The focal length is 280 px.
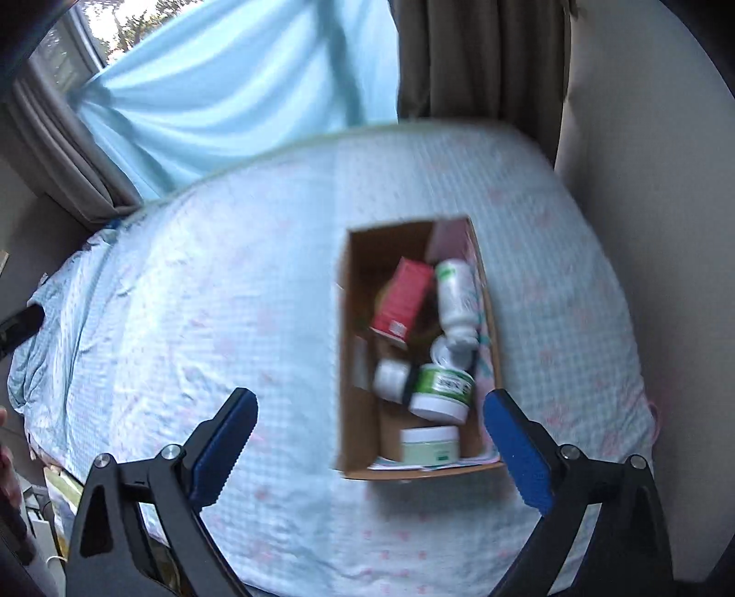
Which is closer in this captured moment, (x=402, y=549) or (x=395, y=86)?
(x=402, y=549)

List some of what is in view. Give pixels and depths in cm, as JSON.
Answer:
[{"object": "checked bedspread", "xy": [207, 321], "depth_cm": 38.9}]

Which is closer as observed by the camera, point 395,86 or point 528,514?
point 528,514

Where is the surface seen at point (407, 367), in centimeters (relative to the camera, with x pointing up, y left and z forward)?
(-5.5, -3.8, 26.5)

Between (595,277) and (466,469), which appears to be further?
(595,277)

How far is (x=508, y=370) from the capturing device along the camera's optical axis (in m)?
0.275

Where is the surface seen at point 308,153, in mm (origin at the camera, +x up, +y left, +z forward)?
(294, 113, 482)

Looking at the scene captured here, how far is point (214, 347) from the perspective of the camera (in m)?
0.369

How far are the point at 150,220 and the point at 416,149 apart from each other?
0.652 metres

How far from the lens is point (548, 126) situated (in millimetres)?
494

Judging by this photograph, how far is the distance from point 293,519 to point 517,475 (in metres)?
0.293

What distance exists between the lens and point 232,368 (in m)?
0.351

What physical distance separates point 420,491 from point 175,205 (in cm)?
73.2

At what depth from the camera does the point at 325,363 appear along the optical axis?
326 mm

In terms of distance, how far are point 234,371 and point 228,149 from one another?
574 millimetres

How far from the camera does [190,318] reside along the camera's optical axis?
400mm

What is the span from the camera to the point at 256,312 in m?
0.373

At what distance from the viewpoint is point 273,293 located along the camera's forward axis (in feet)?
1.239
